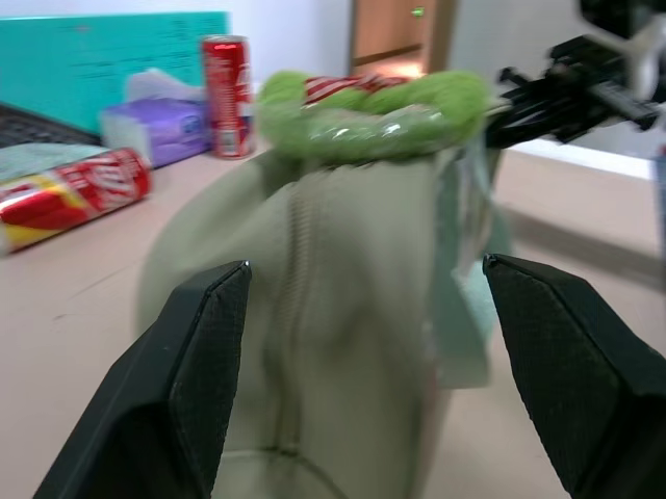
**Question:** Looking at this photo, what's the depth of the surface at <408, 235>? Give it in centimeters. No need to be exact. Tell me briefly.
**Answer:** From the viewpoint of this photo, the surface at <408, 235> is 11 cm away.

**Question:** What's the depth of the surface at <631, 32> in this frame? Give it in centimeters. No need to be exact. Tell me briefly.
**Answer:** The distance from the camera to the surface at <631, 32> is 25 cm.

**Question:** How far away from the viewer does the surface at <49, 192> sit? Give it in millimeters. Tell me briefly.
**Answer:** Along the camera's viewing axis, the surface at <49, 192> is 340 mm out.

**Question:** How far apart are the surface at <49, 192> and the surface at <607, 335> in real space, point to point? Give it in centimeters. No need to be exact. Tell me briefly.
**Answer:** A string stretched from the surface at <49, 192> to the surface at <607, 335> would measure 40 cm.

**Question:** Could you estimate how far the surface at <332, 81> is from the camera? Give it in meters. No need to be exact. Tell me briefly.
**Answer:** The surface at <332, 81> appears at a camera distance of 0.16 m.

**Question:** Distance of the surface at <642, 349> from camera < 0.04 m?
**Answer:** No

